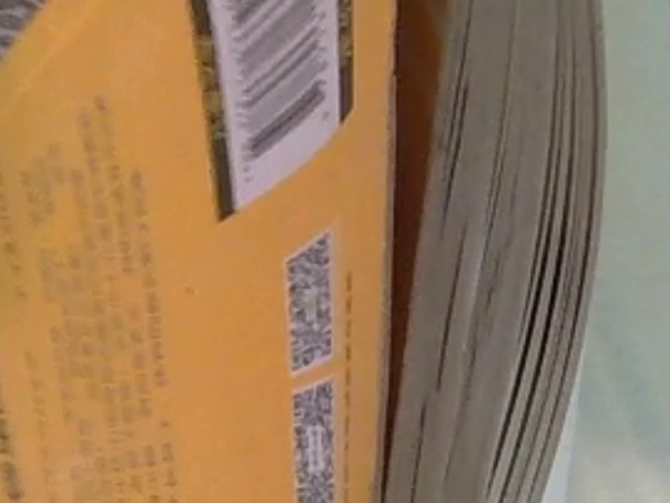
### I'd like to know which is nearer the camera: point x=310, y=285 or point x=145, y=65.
That's point x=310, y=285.

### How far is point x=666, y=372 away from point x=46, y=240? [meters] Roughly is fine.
0.11m

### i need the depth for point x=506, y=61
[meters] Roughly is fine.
The camera is 0.10m from point x=506, y=61.

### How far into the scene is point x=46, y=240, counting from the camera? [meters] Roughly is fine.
Its depth is about 0.18m.

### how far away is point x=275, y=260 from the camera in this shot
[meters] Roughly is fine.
Maybe 0.12m.

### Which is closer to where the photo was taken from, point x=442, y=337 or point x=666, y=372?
Point x=442, y=337 sits closer.

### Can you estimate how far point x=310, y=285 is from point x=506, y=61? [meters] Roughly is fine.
Roughly 0.03m in a straight line.

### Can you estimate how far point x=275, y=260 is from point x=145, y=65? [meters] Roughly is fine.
0.04m or so.

